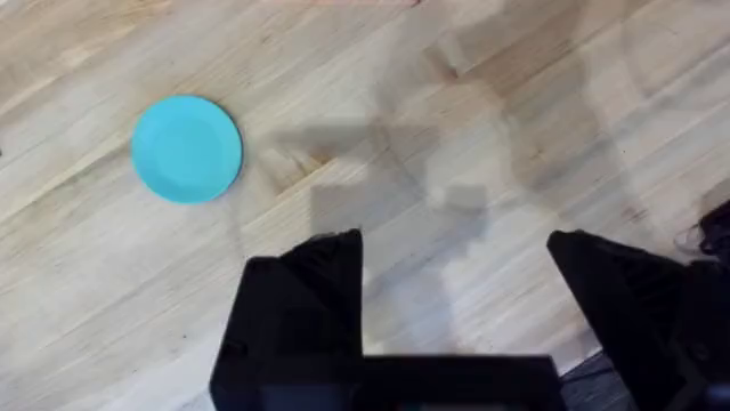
How much jaw opening does the bright cyan plate located at 186,148 require, in centimetres? Leave out the unit. 12.0
At what distance from the camera does the bright cyan plate located at 186,148 appear, in centimetres? Leave out the unit. 44.7
